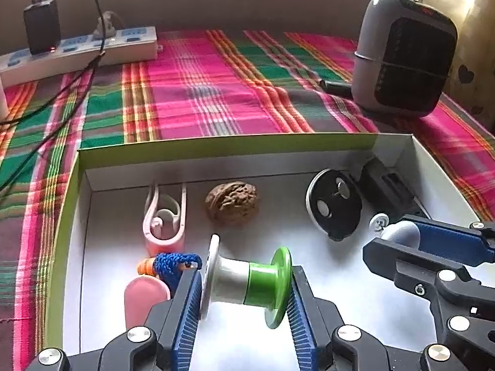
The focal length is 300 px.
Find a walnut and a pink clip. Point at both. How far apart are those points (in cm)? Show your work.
Walnut: pixel (232, 202), depth ≈ 15.7 cm
Pink clip: pixel (164, 216), depth ≈ 15.8 cm
Difference in the image plane ≈ 3.7 cm
Depth difference = 15.8 - 15.7 = 0.1 cm
Distance = sqrt(difference in the image plane^2 + depth difference^2) = sqrt(3.7^2 + 0.1^2) = 3.7 cm
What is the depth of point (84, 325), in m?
0.12
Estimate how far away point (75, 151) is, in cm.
20.5
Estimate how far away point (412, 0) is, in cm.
21.7
